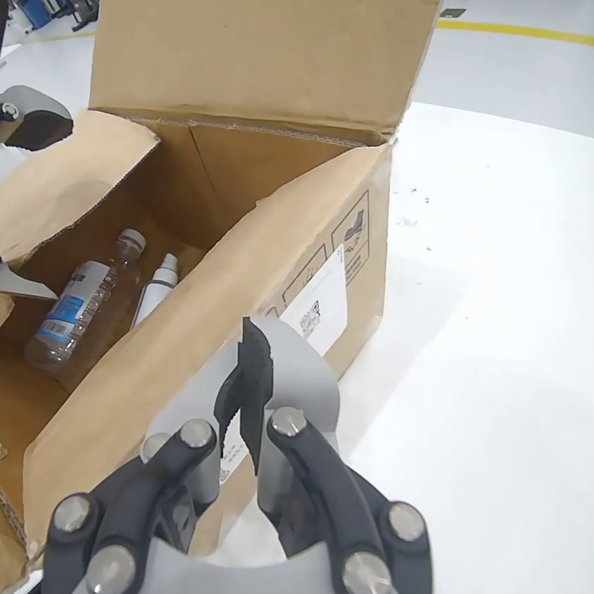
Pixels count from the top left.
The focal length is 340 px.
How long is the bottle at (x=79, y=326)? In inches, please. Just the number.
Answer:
6.5
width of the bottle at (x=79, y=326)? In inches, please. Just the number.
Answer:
2.4
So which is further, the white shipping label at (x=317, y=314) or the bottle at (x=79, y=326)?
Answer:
bottle
